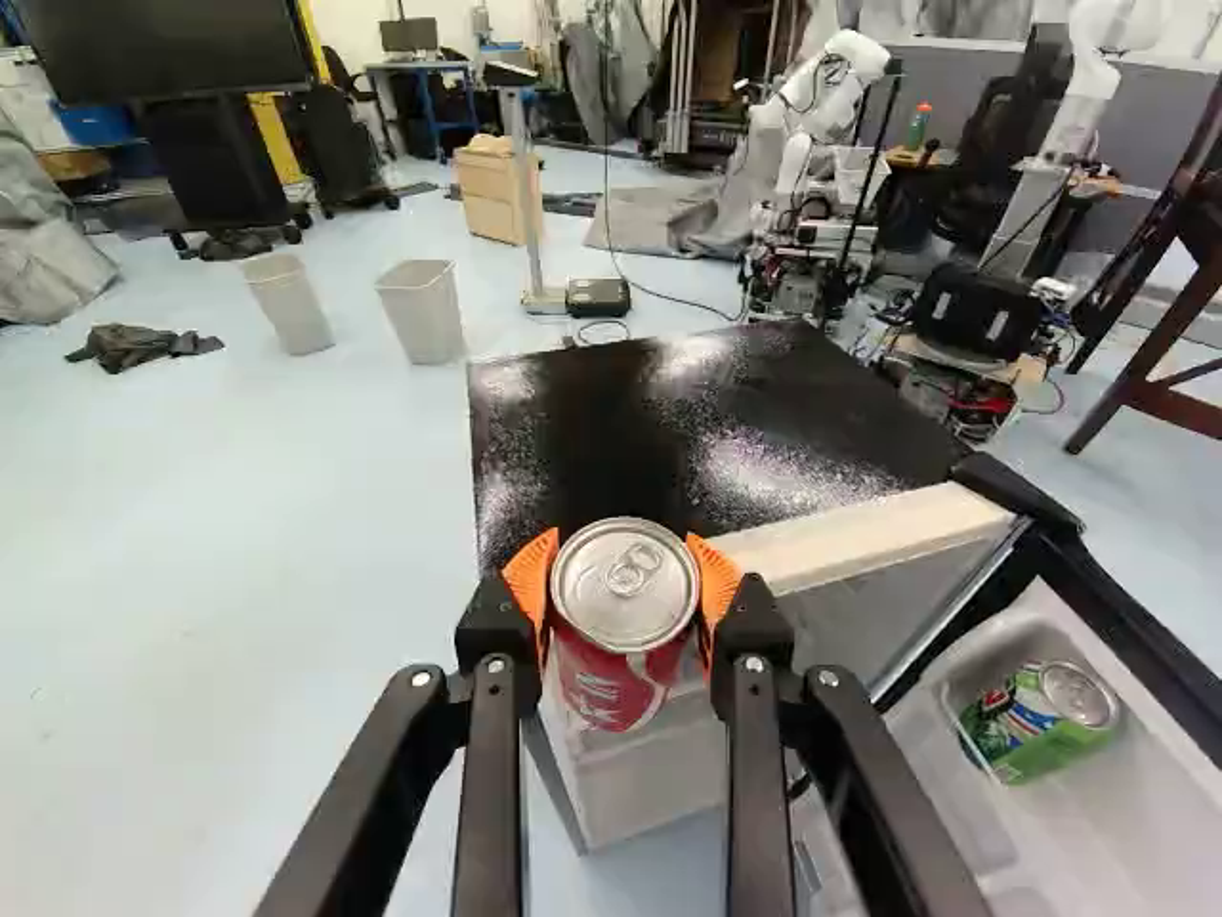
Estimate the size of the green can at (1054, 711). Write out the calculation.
True size ≈ 10.8 cm
Endpoints: (986, 762), (1096, 680)
Size in pixels = √((1096 - 986)² + (762 - 680)²) = 137 px
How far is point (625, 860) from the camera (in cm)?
82.9
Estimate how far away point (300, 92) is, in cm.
340.4
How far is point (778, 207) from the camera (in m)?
2.23
